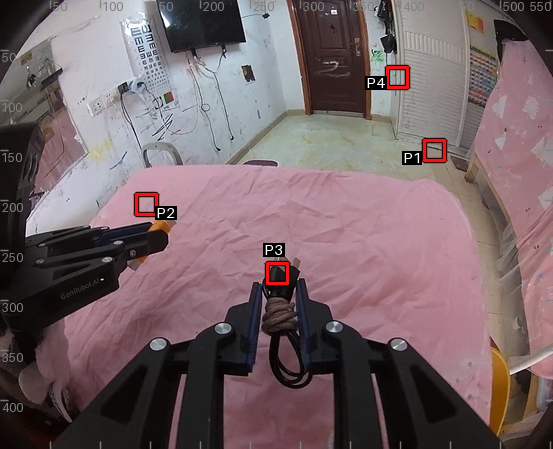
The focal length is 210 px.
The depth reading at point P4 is 144.5 centimeters.
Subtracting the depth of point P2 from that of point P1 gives 136.5 centimeters.
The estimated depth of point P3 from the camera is 12.2 centimeters.
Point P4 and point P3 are 243.1 centimeters apart.
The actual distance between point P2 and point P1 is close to 247.3 centimeters.
